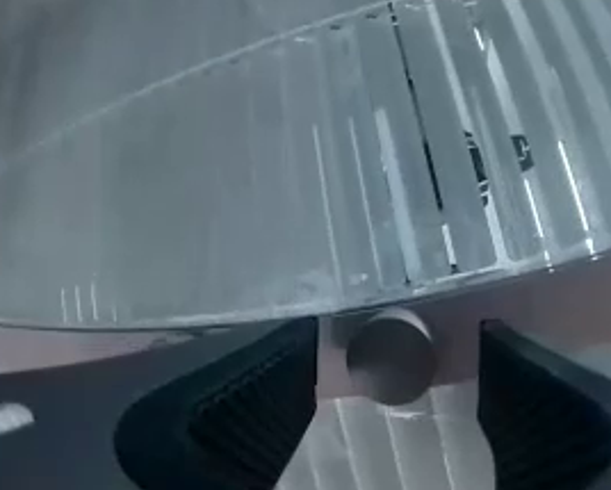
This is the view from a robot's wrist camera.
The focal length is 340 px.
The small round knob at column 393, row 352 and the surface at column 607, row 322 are 70 millimeters apart.
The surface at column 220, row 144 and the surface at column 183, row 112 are 42 millimeters apart.
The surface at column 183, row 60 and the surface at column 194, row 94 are 35 millimeters apart.
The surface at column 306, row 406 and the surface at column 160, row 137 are 182 millimeters apart.
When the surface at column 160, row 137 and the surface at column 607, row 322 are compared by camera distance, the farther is the surface at column 160, row 137.
